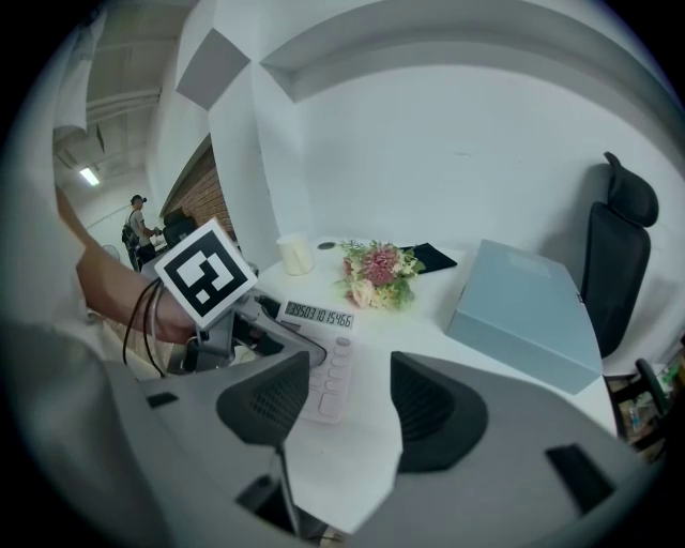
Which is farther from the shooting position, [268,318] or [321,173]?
[321,173]

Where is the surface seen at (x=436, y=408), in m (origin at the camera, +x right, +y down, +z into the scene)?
(0.042, 0.066, 0.057)

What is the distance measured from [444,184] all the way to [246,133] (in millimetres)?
713

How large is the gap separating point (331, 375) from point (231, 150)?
33.58 inches

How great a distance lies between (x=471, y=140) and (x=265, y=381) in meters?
0.654

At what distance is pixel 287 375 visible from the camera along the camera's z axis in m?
0.082

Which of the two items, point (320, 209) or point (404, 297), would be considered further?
point (320, 209)

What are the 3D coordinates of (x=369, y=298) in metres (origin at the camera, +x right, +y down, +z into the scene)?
(0.037, 0.046, 0.264)

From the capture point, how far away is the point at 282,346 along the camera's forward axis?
0.159 meters

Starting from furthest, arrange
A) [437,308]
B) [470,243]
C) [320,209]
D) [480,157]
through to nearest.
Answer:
1. [320,209]
2. [470,243]
3. [480,157]
4. [437,308]

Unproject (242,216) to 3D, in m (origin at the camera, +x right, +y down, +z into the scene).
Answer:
(-0.524, -0.269, 0.698)

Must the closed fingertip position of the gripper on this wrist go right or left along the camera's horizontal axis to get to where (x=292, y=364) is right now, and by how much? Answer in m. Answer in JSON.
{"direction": "left", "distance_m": 0.027}

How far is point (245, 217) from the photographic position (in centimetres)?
68.4

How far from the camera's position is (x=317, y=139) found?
529mm

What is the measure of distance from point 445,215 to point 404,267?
1.232 feet

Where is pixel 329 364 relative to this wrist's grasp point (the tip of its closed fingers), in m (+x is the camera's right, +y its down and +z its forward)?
(-0.016, 0.065, 0.079)

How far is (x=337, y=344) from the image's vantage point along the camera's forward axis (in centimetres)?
20.5

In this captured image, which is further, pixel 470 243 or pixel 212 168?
pixel 212 168

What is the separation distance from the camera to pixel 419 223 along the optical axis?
0.535 m

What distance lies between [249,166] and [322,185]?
0.301 m

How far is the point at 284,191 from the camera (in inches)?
22.35

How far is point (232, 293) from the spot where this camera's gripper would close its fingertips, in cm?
9.6

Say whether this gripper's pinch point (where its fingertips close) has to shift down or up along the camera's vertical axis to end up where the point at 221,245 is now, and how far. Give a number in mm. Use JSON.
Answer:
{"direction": "up", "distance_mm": 74}

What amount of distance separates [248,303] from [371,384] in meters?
0.176

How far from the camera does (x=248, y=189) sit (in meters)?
0.568

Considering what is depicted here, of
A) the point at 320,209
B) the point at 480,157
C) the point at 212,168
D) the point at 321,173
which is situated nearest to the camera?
the point at 480,157

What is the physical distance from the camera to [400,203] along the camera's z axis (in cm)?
53.0
